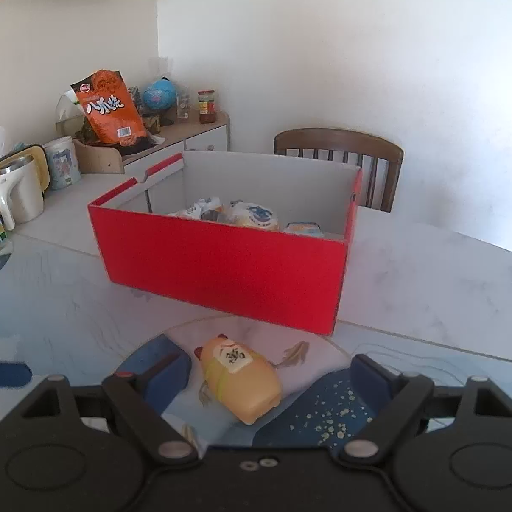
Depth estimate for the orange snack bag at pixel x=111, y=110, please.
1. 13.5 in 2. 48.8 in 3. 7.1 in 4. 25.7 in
4. 25.7 in
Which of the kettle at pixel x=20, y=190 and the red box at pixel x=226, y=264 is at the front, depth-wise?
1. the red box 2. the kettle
1. the red box
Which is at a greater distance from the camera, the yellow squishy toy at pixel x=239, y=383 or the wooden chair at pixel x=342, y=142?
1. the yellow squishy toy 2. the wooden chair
2. the wooden chair
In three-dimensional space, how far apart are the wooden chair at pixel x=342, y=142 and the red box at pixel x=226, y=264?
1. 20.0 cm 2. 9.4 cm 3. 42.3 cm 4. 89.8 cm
4. 89.8 cm
